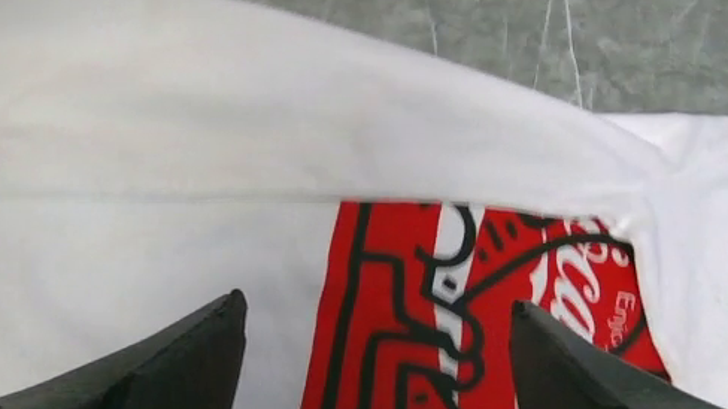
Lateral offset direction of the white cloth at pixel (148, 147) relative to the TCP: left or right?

left

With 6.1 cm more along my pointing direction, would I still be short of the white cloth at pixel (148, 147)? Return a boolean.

true

